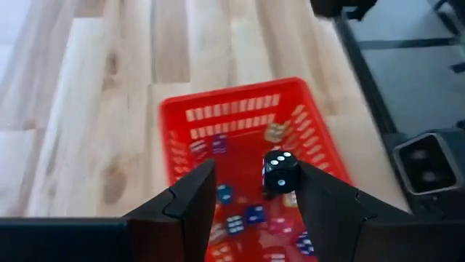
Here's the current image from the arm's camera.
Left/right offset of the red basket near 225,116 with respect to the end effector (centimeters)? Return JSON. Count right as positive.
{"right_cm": -1.8}

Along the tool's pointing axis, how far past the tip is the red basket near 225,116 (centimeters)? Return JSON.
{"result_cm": 9.3}

